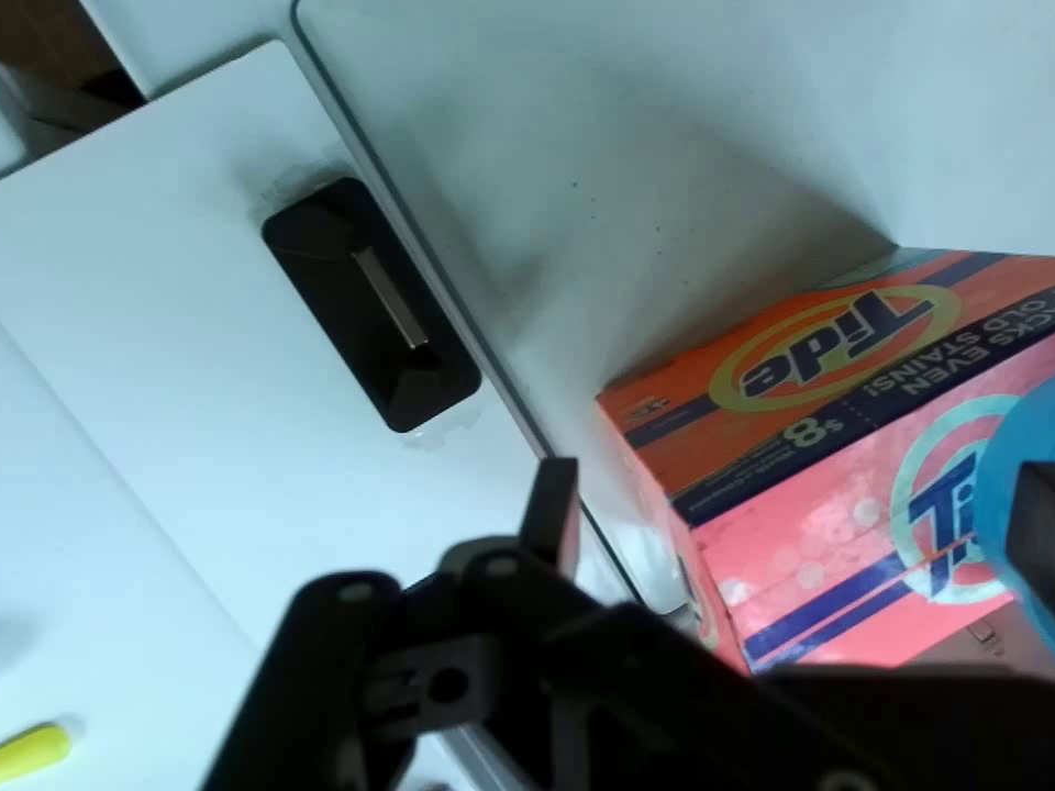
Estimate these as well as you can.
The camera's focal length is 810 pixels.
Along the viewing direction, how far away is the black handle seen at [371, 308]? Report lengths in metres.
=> About 0.447 metres from the camera.
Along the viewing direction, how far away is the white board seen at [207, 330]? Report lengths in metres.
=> About 0.446 metres from the camera.
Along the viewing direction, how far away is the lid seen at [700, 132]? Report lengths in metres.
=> About 0.486 metres from the camera.
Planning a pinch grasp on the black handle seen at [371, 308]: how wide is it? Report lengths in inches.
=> My estimate is 2.4 inches.
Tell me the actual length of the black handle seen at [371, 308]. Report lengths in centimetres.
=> 13.5 centimetres, roughly.
